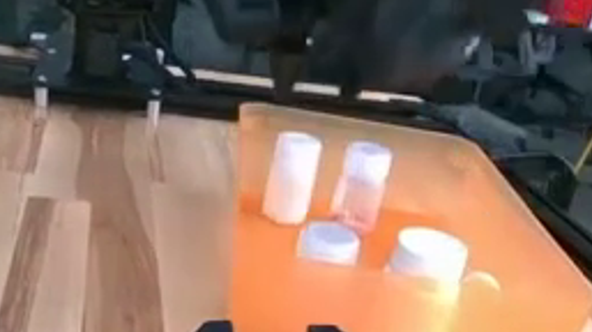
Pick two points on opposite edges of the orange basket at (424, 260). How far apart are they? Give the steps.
Real size ≈ 22.9 cm
Edge pixels: (235, 229), (589, 287)
Size in pixels = √((589 - 235)² + (287 - 229)²) = 359 px
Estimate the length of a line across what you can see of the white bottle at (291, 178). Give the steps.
Real size ≈ 6.5 cm
Edge pixels: (282, 221), (301, 134)
Size in pixels = √((301 - 282)² + (221 - 134)²) = 89 px
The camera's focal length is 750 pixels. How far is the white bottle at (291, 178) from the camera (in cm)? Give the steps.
Distance = focal length × real size / size in pixels = 750 × 6.5 / 89 = 54.8 cm
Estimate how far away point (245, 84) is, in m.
0.84
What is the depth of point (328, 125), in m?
0.59
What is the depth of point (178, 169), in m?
0.62
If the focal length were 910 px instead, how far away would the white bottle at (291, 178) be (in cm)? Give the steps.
Distance = focal length × real size / size in pixels = 910 × 6.5 / 89 = 66.5 cm
